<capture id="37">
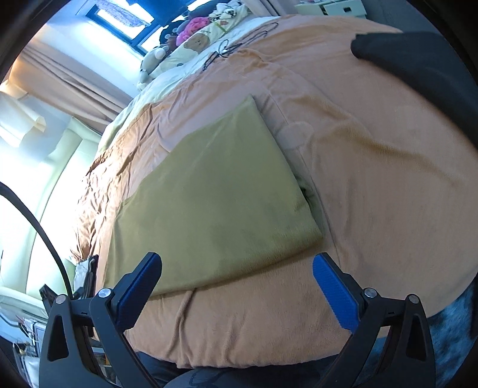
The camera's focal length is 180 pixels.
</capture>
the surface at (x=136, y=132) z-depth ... 80 centimeters
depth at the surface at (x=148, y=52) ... 110 centimeters
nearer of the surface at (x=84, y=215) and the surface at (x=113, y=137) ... the surface at (x=84, y=215)
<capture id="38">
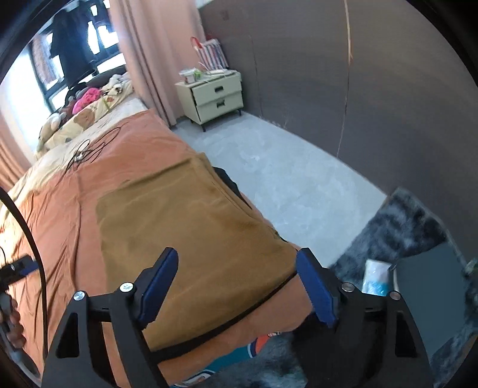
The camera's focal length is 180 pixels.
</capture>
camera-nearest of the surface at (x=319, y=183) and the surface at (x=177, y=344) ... the surface at (x=177, y=344)
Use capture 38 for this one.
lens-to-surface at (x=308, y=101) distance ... 102 centimeters
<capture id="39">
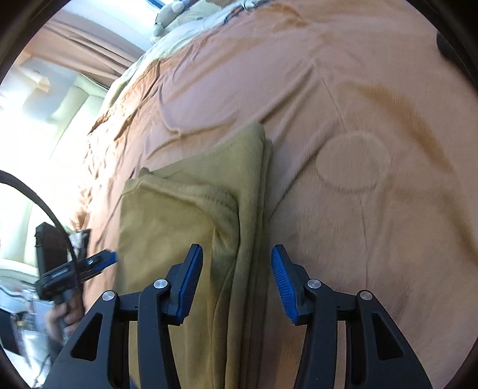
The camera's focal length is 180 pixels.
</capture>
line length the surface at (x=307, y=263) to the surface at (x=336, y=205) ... 5 centimeters
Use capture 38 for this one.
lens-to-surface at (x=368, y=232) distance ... 73 centimeters
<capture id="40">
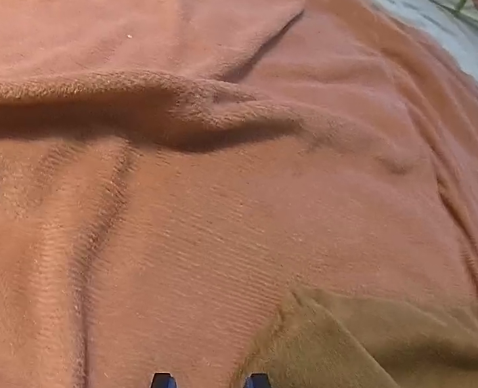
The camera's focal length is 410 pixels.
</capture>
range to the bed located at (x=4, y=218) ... 11 centimeters
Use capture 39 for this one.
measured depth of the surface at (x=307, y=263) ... 13 centimeters
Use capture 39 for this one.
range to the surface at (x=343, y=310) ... 7 centimeters
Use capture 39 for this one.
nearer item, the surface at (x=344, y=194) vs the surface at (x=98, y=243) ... the surface at (x=344, y=194)
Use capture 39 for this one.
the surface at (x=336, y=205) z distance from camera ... 13 centimeters
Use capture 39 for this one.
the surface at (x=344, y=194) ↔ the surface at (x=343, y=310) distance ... 9 centimeters
